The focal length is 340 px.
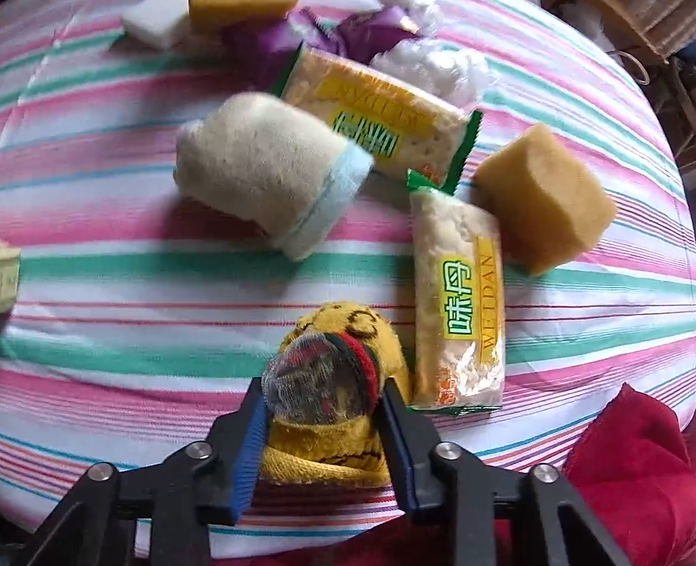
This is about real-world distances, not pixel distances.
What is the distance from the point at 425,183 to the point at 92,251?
0.179 m

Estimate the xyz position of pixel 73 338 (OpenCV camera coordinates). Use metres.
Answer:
(-0.139, 0.027, 0.128)

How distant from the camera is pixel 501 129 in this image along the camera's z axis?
22.1 centimetres

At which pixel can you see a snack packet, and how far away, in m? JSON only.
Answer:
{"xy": [461, 297], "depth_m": 0.153}

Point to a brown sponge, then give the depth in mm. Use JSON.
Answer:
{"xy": [542, 199], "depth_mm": 155}

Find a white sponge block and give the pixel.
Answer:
(154,24)

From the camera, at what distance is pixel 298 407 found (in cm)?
10.4

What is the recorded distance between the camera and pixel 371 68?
0.174 m

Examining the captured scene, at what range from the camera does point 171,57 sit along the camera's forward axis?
16.7 centimetres

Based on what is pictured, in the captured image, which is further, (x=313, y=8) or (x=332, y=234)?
(x=313, y=8)

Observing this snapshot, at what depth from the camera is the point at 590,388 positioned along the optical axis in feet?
0.662

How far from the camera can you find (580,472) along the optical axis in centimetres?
16.9

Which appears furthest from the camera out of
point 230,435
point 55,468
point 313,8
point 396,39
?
point 313,8

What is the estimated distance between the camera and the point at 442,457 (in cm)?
7.4

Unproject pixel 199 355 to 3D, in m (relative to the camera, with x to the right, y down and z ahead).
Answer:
(-0.069, 0.034, 0.145)

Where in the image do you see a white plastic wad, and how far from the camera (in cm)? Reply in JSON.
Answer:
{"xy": [439, 61], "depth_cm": 17.3}

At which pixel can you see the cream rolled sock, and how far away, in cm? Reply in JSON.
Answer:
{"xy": [270, 166], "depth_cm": 12.6}

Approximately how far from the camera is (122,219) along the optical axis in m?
0.146

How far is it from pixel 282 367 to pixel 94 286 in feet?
0.373

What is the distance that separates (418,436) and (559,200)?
0.142m

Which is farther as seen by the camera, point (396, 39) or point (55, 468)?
point (396, 39)

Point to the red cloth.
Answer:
(626, 462)

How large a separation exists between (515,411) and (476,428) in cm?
3.1
